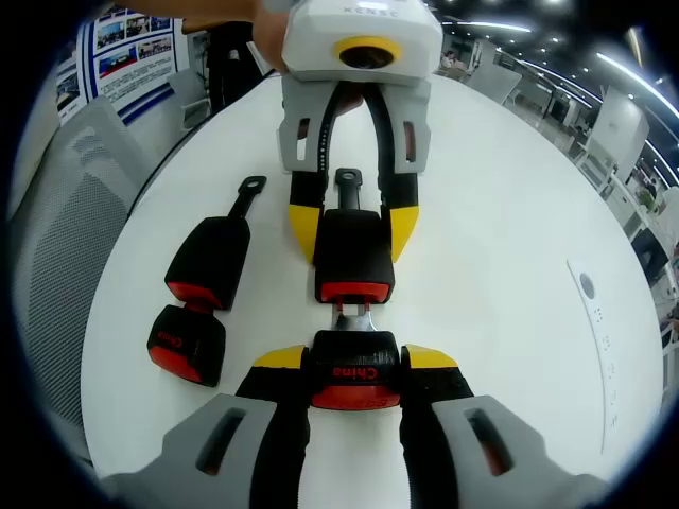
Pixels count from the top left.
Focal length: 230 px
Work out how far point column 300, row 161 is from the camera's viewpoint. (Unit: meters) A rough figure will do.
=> 0.12
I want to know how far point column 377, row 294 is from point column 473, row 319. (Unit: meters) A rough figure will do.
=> 0.09
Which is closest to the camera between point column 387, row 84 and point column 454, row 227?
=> point column 387, row 84
